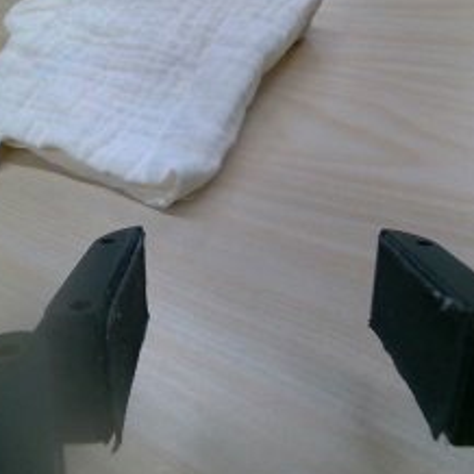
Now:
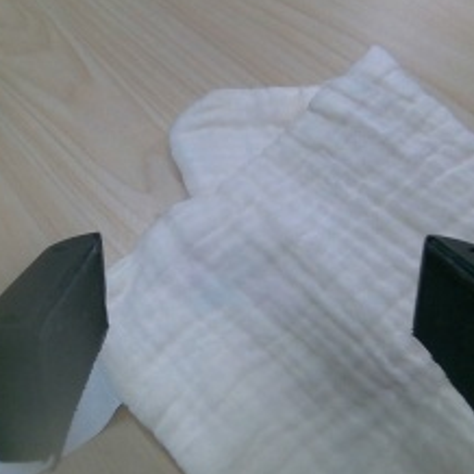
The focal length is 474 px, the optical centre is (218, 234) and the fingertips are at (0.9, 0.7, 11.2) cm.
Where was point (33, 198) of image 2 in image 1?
out of view
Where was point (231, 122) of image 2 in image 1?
[48, 7]
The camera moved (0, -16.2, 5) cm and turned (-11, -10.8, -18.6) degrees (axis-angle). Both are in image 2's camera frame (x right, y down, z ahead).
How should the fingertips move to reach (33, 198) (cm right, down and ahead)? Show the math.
Same point in image 1: out of view, so can't triangulate
Depth by eye ≈ 22.3 cm
Right of the camera = (x − centre x) × depth / focal length = (33 − 218) × 22.3 / 474 = -8.7 cm
Down from the camera = (y − centre y) × depth / focal length = (198 − 234) × 22.3 / 474 = -1.7 cm
Offset = (right, down, depth) − fingertips = (-8.7, -1.7, 22.3) − (0.9, 0.7, 11.2) = (-9.6, -2.4, 11.1) cm
Is that point where the fingertips would close? no
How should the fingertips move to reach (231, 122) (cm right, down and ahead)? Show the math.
Same point in image 1: (48, 7)
Lens distortion: small
With the camera's turn undone = (48, 7) rotated by (11, 10.8, 18.6) degrees = (230, -139)
Parallax in y = -139 − 122 = -261 px
Pixels from centre = -139 − 234 = -373 px
Depth = (focal length × move down − pixels from centre × move ahead) / parallax = (474 × (-16.2) − (-373) × 5) / (-261) = (-7678.8 − (-1865)) / (-261) = -5813.8 / (-261) = 22.3 cm
Right of the camera = (x − centre x) × depth / focal length = (231 − 218) × 22.3 / 474 = 0.6 cm
Down from the camera = (y − centre y) × depth / focal length = (122 − 234) × 22.3 / 474 = -5.3 cm
Offset = (right, down, depth) − fingertips = (0.6, -5.3, 22.3) − (0.9, 0.7, 11.2) = (-0.3, -6.0, 11.1) cm
Is that point where the fingertips would close? no
